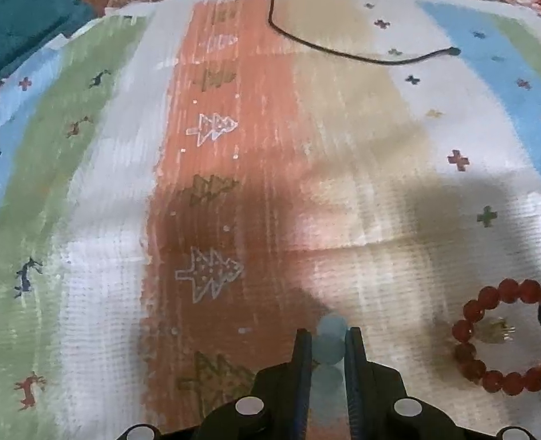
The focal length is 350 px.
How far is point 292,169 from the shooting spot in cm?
24.9

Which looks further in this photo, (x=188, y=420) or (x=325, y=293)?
(x=325, y=293)

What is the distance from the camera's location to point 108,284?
0.680 ft

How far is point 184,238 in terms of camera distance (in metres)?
0.22

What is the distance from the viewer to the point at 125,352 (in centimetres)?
18.3

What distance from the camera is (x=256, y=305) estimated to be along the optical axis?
0.20m

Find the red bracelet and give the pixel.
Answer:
[507, 336]

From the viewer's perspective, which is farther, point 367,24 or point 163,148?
point 367,24

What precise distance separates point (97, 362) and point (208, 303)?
0.262 ft

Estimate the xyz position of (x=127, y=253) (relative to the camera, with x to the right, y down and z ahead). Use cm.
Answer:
(-9.4, 2.0, 21.7)

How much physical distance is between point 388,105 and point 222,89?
14.8 cm

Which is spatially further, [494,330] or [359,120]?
[359,120]

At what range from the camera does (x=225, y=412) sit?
73mm

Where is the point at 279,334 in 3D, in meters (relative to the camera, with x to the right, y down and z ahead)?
(0.004, 0.063, 0.188)

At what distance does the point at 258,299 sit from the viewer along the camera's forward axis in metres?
0.20

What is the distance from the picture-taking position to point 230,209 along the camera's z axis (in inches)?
9.09

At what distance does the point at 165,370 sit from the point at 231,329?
0.04 meters

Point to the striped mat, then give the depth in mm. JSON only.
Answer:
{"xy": [92, 197], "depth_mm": 246}

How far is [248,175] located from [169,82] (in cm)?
15.4
